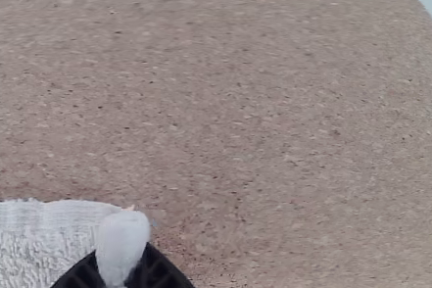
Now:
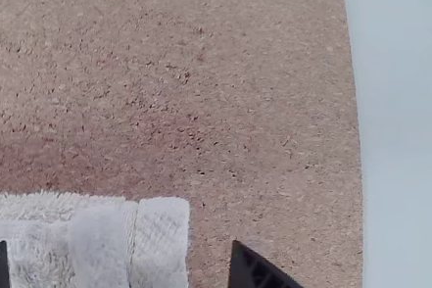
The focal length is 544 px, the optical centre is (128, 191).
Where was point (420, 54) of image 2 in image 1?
out of view
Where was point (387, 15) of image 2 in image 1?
out of view
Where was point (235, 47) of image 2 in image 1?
out of view
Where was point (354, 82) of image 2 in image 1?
out of view
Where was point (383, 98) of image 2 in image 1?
out of view
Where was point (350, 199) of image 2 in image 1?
out of view
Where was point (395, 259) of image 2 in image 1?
out of view
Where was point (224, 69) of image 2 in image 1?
out of view
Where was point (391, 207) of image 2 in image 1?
out of view
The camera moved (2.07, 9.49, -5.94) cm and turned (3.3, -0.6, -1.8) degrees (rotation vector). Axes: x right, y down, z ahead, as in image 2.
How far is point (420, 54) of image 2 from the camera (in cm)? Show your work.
In image 1: out of view, so can't triangulate
Estimated depth: about 18.4 cm
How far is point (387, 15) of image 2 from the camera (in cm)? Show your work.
In image 1: out of view, so can't triangulate
Estimated depth: about 18.7 cm
